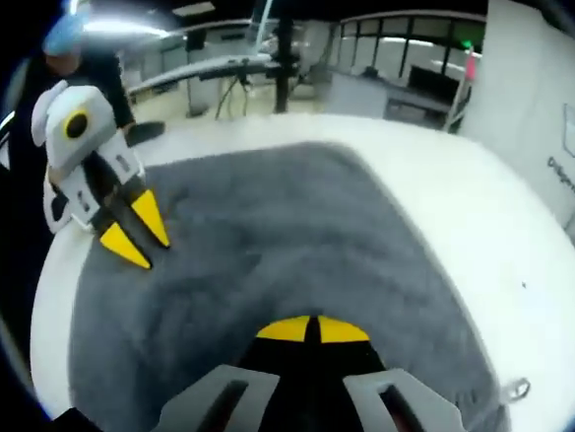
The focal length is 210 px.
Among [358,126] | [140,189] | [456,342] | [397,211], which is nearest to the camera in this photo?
[456,342]

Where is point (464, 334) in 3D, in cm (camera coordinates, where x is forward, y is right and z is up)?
(9.5, 13.1, -9.0)

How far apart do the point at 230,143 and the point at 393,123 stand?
16.28 inches

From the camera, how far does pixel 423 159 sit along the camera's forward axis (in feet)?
1.01

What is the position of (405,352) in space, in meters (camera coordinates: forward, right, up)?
(0.096, 0.072, -0.087)

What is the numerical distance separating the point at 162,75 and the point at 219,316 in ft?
1.28

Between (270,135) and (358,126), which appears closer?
(270,135)

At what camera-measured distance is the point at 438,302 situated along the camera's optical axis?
11.9cm

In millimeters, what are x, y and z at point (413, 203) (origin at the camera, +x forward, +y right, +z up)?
(209, 143, 15)

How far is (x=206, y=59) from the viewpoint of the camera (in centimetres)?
27.4

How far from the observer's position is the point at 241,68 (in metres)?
0.30

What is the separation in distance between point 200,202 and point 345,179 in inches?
6.26

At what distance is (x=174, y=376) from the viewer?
83mm

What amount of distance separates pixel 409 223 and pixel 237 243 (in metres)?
0.16

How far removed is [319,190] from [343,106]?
236.6 cm

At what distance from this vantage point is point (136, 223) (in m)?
0.17

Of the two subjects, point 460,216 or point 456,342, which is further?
point 460,216

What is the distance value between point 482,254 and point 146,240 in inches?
13.58

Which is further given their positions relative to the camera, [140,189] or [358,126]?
[358,126]

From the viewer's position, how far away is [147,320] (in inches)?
4.21

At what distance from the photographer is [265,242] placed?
0.16m

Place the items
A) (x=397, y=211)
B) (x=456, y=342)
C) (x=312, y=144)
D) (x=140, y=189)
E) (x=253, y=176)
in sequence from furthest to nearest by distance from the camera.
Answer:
(x=312, y=144), (x=253, y=176), (x=397, y=211), (x=140, y=189), (x=456, y=342)

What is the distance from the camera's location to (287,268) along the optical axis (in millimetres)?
145
